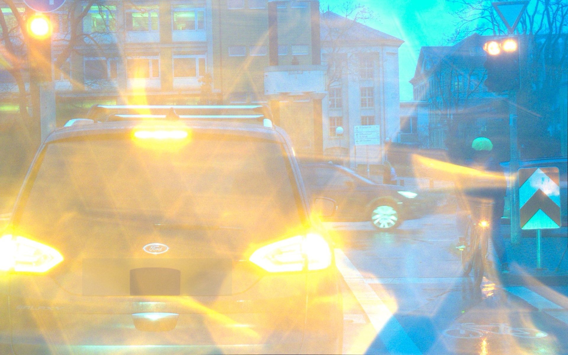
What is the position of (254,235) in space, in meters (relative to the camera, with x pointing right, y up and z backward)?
(-0.13, -0.29, -4.74)

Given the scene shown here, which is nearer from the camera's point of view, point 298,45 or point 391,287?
point 391,287

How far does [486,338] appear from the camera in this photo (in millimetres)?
12355

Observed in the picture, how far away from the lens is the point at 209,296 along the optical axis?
4.73 meters

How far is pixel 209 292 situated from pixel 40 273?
81 cm

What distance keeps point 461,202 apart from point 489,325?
1527mm

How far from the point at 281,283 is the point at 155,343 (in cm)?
64

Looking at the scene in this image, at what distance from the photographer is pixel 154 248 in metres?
4.76

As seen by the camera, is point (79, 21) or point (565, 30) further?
point (565, 30)

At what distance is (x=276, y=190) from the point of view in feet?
16.0

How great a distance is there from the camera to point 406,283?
1255cm

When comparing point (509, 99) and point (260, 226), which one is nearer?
point (260, 226)

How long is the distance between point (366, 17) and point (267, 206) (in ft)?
37.3

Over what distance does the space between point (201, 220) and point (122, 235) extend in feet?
1.23

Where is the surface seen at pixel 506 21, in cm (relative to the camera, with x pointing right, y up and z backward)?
(341, 231, -1539)

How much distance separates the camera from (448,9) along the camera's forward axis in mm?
15571

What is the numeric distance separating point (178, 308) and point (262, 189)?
2.22ft

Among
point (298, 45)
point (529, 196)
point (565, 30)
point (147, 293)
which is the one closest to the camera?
point (147, 293)

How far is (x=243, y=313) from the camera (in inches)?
185

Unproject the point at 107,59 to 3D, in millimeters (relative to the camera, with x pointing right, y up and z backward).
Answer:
(-2210, 1434, -12805)

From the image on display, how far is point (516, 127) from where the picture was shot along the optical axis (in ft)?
40.9

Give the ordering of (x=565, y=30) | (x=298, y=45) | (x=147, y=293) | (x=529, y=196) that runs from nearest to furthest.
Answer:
(x=147, y=293)
(x=529, y=196)
(x=565, y=30)
(x=298, y=45)

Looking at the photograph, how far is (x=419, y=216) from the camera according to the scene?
12.6 metres
